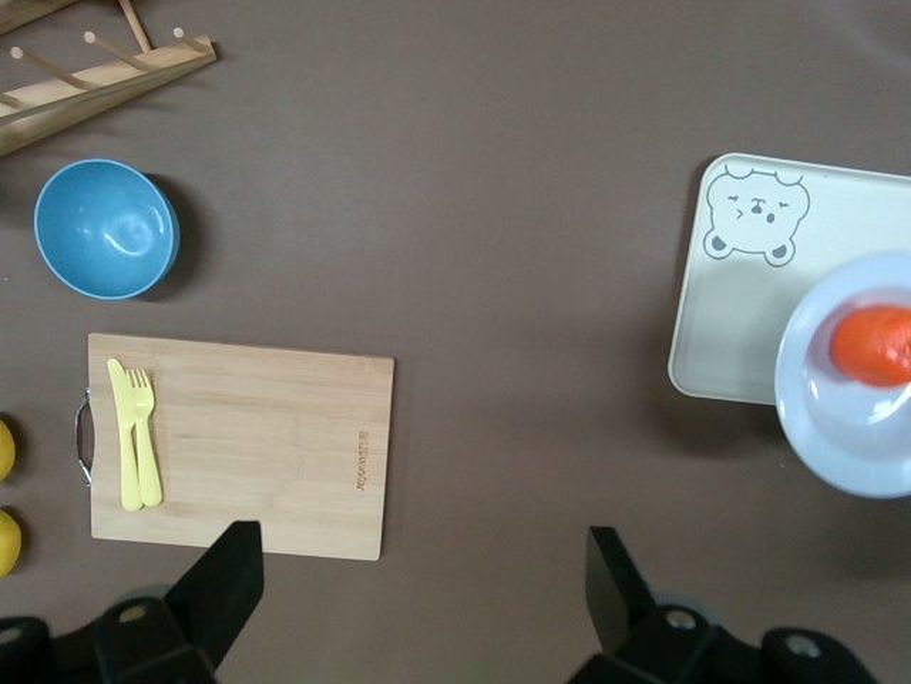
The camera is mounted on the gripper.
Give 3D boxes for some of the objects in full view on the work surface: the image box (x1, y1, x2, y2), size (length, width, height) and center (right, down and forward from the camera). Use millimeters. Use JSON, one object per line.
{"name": "blue bowl", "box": [34, 158, 179, 299], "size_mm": [129, 127, 49], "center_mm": [-351, -113, 566]}

